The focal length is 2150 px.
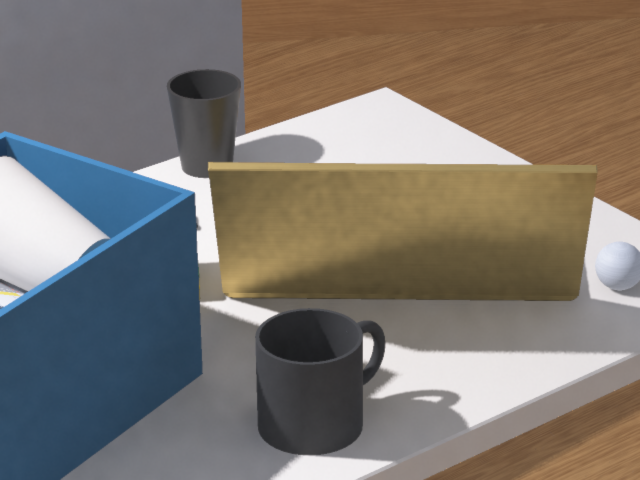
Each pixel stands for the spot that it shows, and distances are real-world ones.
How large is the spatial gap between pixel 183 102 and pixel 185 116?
0.61 inches

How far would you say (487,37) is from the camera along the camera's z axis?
463.2 cm

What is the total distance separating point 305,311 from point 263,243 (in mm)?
125

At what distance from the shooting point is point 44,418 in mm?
1609

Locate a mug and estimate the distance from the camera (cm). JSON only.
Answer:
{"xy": [313, 390], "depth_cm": 164.5}

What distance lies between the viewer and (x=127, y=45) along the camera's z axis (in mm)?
2393

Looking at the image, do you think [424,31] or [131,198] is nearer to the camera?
[131,198]

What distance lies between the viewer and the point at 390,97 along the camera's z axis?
2.25 m

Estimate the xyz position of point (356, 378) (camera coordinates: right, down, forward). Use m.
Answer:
(0.028, 0.107, 1.664)

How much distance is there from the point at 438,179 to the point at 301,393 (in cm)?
21.3

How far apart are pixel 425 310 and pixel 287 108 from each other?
2490 millimetres

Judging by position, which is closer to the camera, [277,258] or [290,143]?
[277,258]

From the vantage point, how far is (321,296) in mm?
1881

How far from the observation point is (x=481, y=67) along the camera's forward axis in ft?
14.75

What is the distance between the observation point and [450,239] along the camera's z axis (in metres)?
1.80

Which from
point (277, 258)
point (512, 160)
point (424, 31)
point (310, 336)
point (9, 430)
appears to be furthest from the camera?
point (424, 31)

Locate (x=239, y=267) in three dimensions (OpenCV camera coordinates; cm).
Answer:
(-6.9, 2.4, 184.5)

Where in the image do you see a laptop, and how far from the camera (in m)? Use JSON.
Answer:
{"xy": [402, 230], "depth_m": 1.788}

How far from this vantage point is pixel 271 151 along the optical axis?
2.14 meters
